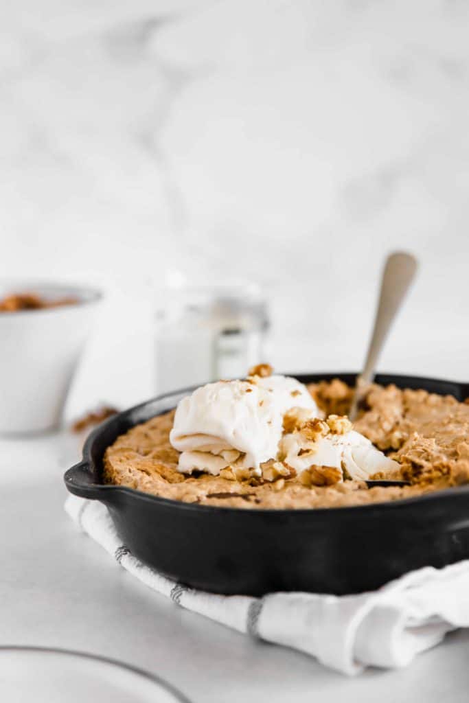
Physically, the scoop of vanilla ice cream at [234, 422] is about 7.3 cm in length.
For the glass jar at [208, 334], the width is 8.5 cm.
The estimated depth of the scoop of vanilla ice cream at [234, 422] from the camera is 70.0 cm.
